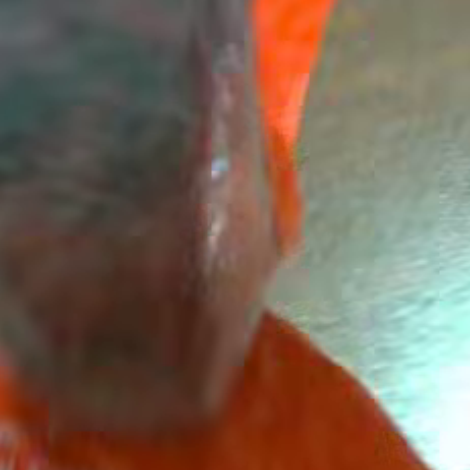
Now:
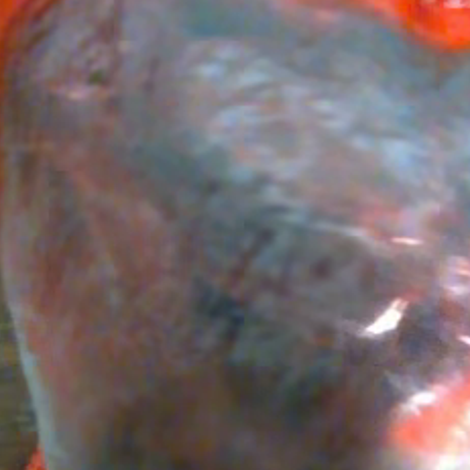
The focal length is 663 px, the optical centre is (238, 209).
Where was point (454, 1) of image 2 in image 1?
out of view
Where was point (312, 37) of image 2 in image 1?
out of view
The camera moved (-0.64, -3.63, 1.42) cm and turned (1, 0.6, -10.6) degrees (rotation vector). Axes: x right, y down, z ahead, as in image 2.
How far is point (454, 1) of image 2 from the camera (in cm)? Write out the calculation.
Match in image 1: out of view, so can't triangulate
Depth by eye ≈ 10.5 cm
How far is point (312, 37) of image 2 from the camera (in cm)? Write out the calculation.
Match in image 1: out of view, so can't triangulate
Depth by eye ≈ 10.0 cm
